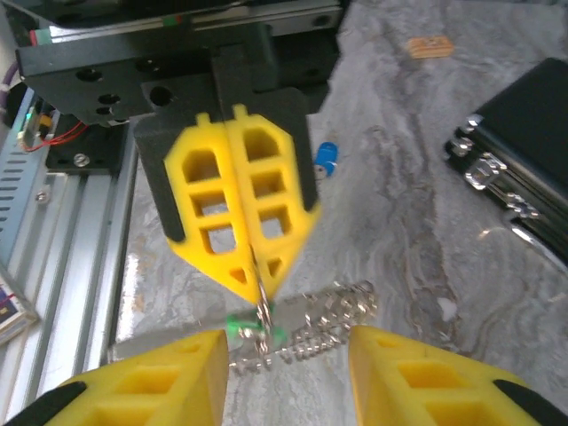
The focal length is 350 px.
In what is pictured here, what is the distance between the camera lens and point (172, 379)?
71 millimetres

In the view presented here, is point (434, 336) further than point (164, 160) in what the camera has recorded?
Yes

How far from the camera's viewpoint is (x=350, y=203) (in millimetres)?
366

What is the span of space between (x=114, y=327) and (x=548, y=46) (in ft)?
2.394

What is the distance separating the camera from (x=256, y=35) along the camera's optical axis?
10.6cm

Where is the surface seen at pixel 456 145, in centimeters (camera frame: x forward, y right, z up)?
(37.1, 18.5, 7.4)

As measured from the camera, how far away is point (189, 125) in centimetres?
10.5

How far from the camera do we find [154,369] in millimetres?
71

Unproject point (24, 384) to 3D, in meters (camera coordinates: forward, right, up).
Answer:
(0.256, -0.194, -0.128)

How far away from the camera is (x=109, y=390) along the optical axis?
0.205 ft

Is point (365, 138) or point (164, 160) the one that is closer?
point (164, 160)

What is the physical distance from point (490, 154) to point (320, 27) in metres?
0.297

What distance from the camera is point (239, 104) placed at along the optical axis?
0.105 metres

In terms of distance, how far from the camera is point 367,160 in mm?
398

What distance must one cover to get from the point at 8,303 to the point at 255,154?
26.2 cm

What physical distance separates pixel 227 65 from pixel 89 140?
319mm

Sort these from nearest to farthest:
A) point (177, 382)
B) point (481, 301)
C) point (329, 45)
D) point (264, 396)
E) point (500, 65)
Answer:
point (177, 382)
point (329, 45)
point (264, 396)
point (481, 301)
point (500, 65)

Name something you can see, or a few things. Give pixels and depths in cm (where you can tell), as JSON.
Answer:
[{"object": "counter", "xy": [399, 222], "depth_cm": 36.2}, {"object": "keyring", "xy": [330, 312]}, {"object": "green-headed key", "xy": [244, 328]}, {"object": "blue-headed key", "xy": [327, 158], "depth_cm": 38.5}]
